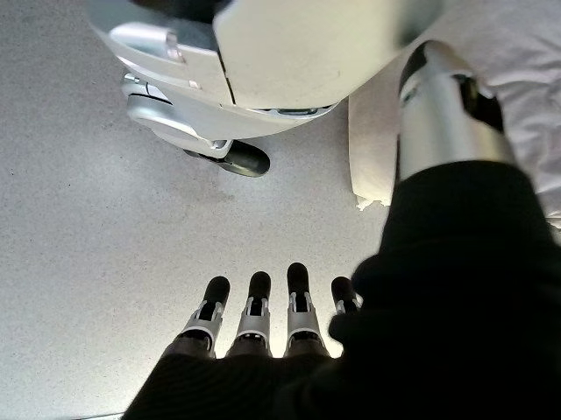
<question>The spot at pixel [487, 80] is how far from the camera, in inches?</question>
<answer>12.1 in</answer>
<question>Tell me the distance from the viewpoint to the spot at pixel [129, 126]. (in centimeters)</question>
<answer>53.8 cm</answer>
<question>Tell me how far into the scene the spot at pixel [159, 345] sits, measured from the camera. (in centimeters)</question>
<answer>60.0 cm</answer>
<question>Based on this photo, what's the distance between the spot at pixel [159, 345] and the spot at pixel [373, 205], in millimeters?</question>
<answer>580 mm</answer>
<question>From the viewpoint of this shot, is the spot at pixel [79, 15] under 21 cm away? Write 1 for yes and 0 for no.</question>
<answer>0</answer>
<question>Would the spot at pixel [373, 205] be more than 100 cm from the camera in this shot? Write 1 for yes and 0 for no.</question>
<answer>0</answer>
